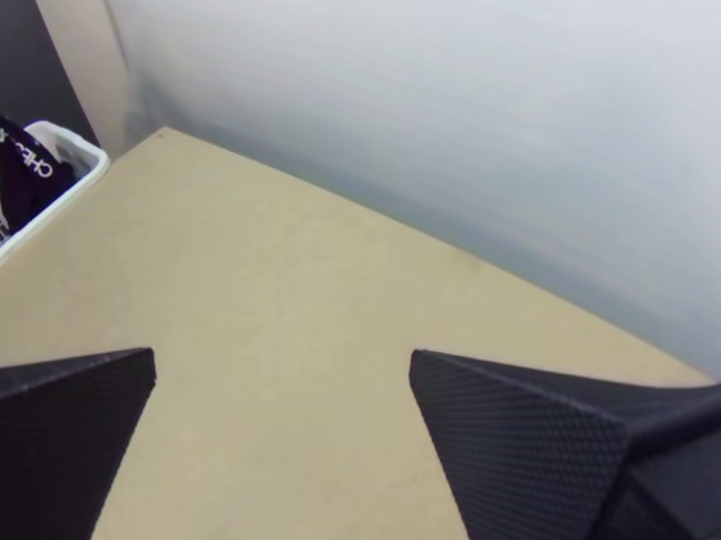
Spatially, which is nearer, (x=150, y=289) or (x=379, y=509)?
(x=379, y=509)

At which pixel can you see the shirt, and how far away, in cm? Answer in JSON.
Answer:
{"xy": [34, 188], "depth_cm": 67.1}

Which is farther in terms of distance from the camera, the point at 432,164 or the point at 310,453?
the point at 432,164

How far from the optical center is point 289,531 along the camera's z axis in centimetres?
33.5

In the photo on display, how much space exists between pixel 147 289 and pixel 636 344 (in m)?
0.59

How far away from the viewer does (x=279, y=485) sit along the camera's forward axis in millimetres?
362

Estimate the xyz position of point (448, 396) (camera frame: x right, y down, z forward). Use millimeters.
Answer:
(20, 28, 95)

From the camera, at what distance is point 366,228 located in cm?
55.4

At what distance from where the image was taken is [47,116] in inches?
48.88

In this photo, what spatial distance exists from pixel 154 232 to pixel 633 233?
0.64 m

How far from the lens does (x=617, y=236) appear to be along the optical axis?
50.2cm

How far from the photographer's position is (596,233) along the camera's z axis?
1.711ft

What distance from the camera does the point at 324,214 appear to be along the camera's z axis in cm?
57.2

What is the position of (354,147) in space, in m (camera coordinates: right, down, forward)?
(-0.007, -0.195, 0.693)

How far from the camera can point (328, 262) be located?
1.714 feet

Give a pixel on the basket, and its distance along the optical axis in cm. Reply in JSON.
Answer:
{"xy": [81, 148], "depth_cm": 71.2}

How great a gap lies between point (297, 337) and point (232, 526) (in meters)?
0.21

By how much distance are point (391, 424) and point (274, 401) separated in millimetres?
116

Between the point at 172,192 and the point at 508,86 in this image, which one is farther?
the point at 172,192
